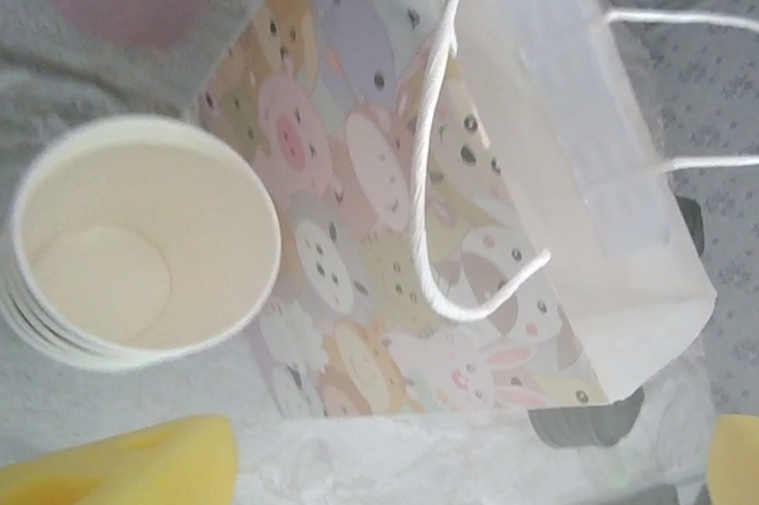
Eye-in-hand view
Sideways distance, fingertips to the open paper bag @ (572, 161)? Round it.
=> right by 2 inches
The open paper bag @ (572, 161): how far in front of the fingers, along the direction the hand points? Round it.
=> around 9 inches
